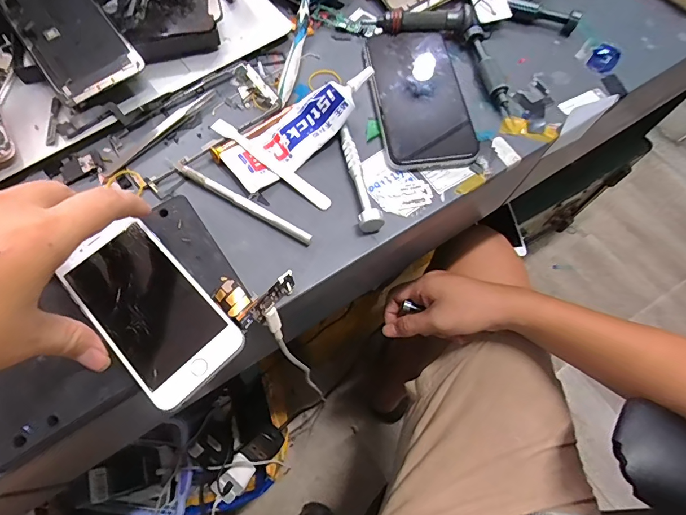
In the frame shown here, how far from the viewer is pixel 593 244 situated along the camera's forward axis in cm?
114.8

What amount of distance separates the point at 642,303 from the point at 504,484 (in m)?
0.902

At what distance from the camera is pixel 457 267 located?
0.506 m

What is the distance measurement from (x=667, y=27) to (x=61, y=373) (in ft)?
1.931

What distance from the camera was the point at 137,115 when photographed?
329mm

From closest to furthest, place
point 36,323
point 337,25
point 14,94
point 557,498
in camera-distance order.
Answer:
point 36,323
point 14,94
point 337,25
point 557,498

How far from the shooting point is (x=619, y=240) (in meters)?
1.150

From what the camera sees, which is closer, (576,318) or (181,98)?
(181,98)

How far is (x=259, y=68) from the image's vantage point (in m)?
0.369

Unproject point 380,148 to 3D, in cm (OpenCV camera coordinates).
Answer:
(3.0, -9.2, 34.8)

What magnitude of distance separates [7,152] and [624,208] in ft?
4.439

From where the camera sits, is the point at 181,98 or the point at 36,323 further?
the point at 181,98

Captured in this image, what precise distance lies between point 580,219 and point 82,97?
1.206 metres

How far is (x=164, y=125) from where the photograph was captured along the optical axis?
0.337 metres

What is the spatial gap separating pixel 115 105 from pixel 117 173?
5.9 centimetres

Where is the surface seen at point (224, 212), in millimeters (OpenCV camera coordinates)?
(-94, -35, 313)

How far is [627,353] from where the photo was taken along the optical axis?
418 millimetres

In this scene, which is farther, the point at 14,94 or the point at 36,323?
the point at 14,94

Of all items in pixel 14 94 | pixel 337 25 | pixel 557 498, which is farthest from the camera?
pixel 557 498

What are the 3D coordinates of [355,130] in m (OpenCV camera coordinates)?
(0.009, -0.110, 0.355)

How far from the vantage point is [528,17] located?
16.34 inches

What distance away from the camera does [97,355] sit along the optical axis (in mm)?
236

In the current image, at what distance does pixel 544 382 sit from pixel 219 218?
0.406 m
